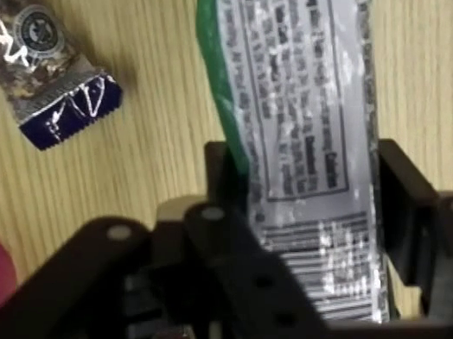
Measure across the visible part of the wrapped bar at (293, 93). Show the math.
True span ≈ 3.5 cm
Endpoints: (213, 98), (374, 88)
Span in pixels = √((374 - 213)² + (98 - 88)²) = 161 px
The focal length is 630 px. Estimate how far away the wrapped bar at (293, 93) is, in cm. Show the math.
Depth = focal length × true span / span in pixels = 630 × 3.5 / 161 = 13.7 cm
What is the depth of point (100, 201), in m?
0.292
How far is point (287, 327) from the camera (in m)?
0.085
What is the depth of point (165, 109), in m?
0.275
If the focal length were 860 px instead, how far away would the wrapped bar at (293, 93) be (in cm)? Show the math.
Depth = focal length × true span / span in pixels = 860 × 3.5 / 161 = 18.7 cm
